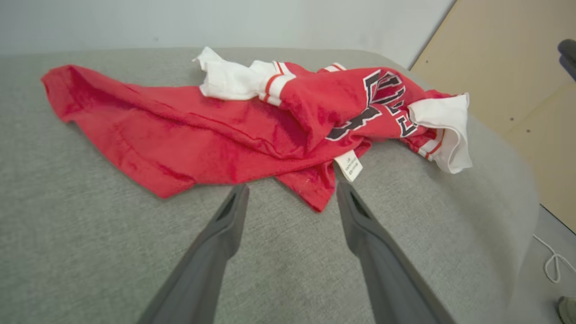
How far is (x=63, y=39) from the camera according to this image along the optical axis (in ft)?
1.194

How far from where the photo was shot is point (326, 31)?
0.689 meters

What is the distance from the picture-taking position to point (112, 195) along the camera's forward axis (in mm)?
130

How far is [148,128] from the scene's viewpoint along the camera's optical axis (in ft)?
0.504

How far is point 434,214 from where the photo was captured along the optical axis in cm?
19.7

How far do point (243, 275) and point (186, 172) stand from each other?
7.0cm

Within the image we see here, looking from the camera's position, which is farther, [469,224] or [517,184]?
[517,184]

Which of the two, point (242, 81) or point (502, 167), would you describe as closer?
point (242, 81)

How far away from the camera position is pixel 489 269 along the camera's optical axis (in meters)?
0.178

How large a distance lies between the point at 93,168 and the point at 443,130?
1.010 feet

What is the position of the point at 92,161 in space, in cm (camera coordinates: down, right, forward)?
(0.3, -12.7, 14.2)

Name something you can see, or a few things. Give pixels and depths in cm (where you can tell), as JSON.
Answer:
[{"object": "wood panel", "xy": [517, 90]}, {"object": "garment", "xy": [202, 130], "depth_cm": 16.0}]

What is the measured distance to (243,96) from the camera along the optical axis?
0.180 meters

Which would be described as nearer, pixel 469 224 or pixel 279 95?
pixel 279 95

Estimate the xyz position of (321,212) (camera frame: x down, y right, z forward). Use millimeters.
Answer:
(41, 26, 162)

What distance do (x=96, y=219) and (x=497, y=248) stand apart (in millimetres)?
320

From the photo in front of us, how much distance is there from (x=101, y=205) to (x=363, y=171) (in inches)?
7.82

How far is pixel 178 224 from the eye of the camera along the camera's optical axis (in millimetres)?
129
